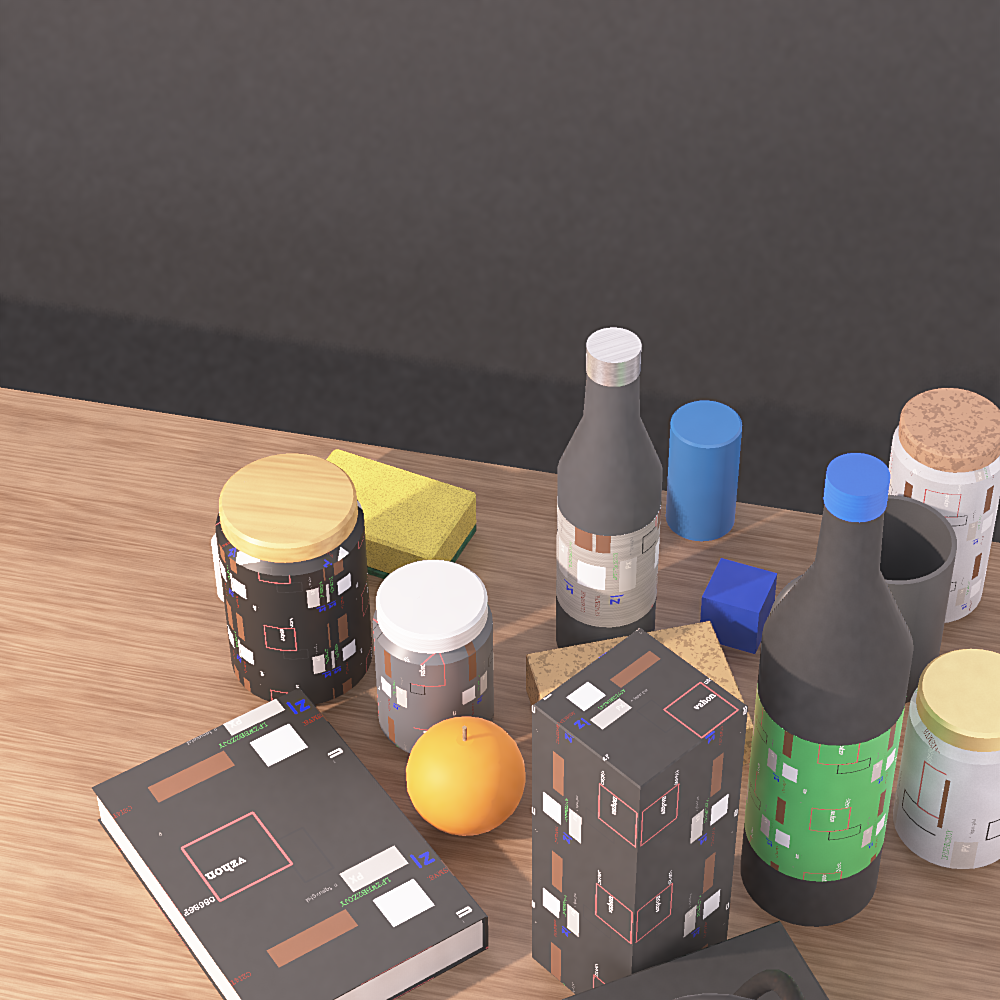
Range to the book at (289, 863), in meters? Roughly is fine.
1.3 m
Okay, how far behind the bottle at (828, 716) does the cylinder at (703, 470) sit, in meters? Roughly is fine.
0.3 m
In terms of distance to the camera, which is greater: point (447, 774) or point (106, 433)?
point (106, 433)
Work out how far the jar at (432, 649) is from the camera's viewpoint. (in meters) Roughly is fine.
1.4 m
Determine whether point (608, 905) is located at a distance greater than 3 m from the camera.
no
